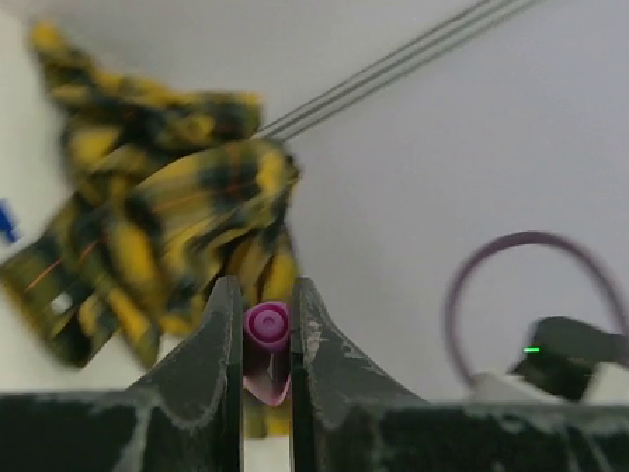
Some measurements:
> ok so pixel (215,340) and the magenta pen cap at (268,326), which one is further away from the camera in this shot
magenta pen cap at (268,326)
> What's the distance to pixel (407,264) from the camera position? [cm] Roughly is fine. Digits only.
87
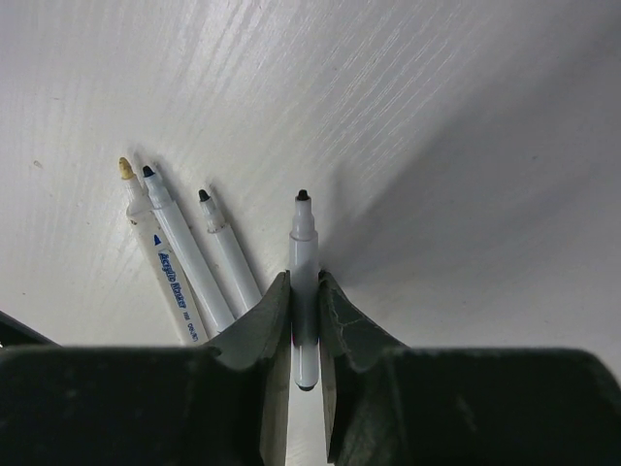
> What's the distance to pixel (318,65) from the camera position? [cm] Roughly is fine. Digits only.
10
